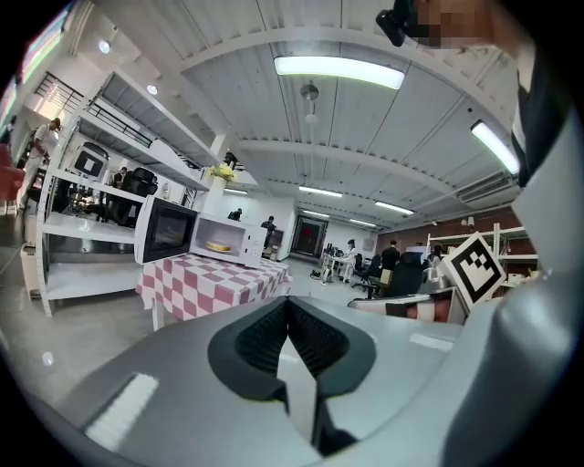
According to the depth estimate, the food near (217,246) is 0.73m from the camera.
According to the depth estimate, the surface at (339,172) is 3.10m from the camera.
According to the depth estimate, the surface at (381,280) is 1.95m from the camera.
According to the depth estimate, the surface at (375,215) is 4.59m from the camera.
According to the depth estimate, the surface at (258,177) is 4.07m from the camera.
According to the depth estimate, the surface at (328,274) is 4.06m from the camera.
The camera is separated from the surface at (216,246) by 0.72m.
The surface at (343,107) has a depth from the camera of 1.44m.
